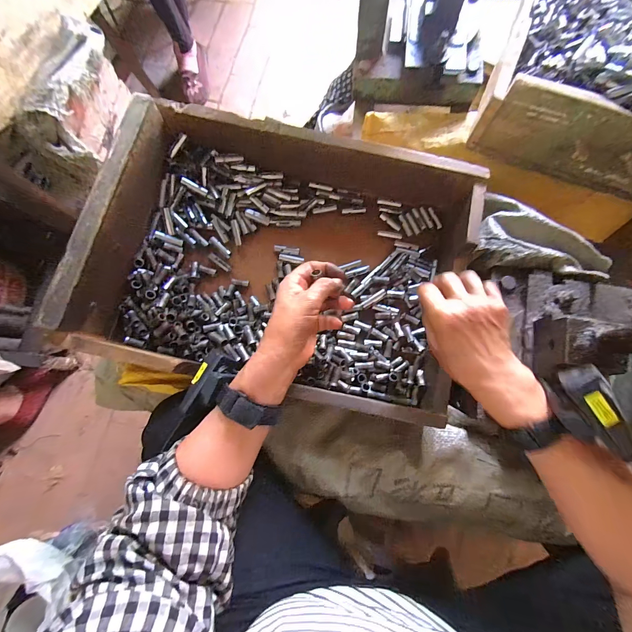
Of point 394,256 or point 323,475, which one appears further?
point 394,256

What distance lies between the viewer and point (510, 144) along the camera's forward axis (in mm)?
469

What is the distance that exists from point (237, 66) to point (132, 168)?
39.58 inches

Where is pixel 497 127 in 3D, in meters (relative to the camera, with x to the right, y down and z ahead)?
(0.280, -0.291, 0.454)

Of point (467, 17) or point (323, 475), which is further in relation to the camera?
point (467, 17)

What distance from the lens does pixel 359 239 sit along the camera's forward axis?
1.478 ft

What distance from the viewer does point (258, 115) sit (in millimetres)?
1005

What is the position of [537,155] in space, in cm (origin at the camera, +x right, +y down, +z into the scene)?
(35.2, -25.4, 46.8)

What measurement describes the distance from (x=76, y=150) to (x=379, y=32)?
0.645 metres

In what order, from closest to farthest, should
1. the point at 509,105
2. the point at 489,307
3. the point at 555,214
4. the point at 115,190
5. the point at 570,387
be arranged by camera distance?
the point at 570,387, the point at 489,307, the point at 115,190, the point at 509,105, the point at 555,214

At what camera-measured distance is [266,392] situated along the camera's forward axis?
0.966 ft

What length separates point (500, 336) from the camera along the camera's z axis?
0.295 meters

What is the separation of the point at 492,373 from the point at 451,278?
10.7cm

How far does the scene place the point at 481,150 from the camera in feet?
1.630

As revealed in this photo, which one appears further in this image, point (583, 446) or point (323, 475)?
point (323, 475)

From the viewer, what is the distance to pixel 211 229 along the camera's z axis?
43.1cm

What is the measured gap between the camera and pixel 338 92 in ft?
2.340

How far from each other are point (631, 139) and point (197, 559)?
2.304ft

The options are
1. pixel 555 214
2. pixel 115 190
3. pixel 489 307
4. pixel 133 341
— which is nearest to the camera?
pixel 489 307

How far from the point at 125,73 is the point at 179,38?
7.74 inches

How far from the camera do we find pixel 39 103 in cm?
57.6

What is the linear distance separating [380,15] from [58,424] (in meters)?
1.174

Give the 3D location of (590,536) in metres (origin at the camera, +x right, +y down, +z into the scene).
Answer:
(0.243, 0.196, 0.262)
